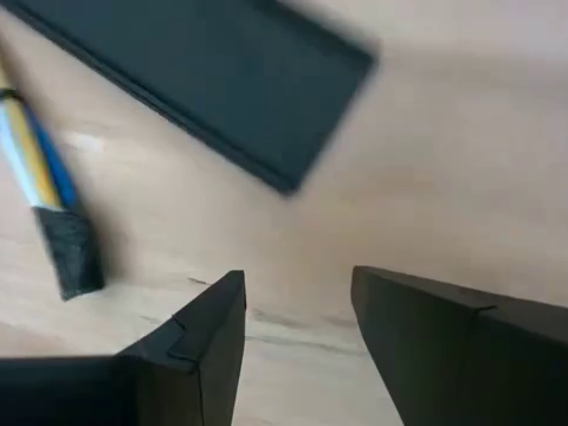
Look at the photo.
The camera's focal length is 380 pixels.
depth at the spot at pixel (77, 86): 0.15 meters
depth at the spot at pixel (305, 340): 0.14 meters
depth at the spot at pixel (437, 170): 0.12 meters
